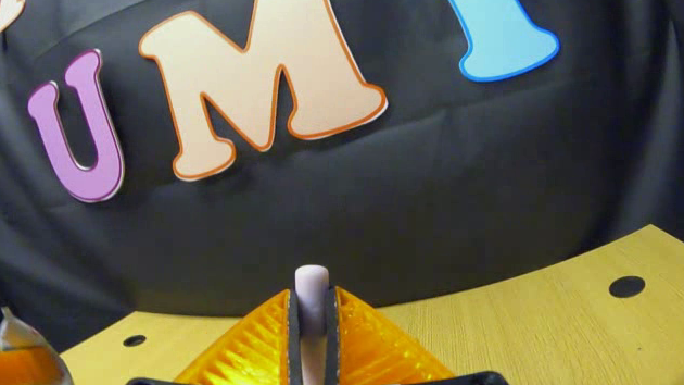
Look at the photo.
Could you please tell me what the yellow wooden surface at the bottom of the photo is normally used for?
It looks like a tabletop, which is normally used for placing and working on things.
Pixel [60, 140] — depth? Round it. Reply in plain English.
Its depth is about 53 centimeters.
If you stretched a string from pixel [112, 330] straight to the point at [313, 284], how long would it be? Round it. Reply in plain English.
Looks like 75 centimeters.
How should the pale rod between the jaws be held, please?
Gently but firmly, keeping it upright.
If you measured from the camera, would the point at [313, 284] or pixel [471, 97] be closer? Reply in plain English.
The point at [313, 284], by the look of it.
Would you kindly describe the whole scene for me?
A gripper with orange fingers holds a pale, round-ended rod above a light wooden surface with dark round spots on it. Behind it hangs a black cloth decorated with large colourful letters, including a purple U and a peach-coloured M. Part of a rounded object with orange on it is visible at the lower left.
